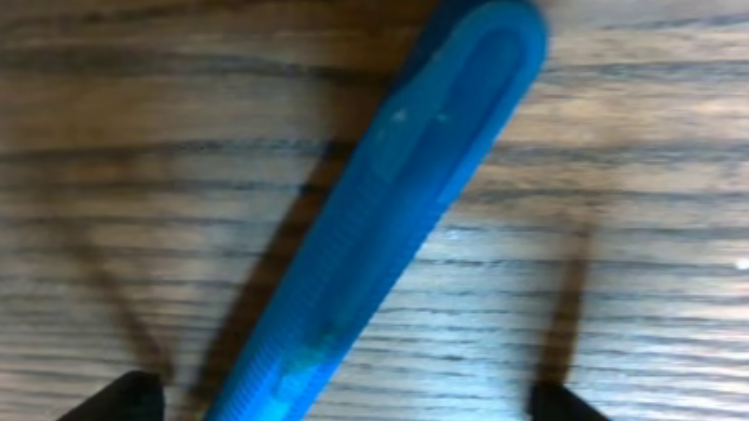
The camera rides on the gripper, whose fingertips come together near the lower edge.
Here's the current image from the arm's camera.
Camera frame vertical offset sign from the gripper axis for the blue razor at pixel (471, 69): up
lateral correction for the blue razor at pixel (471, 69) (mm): 13 right
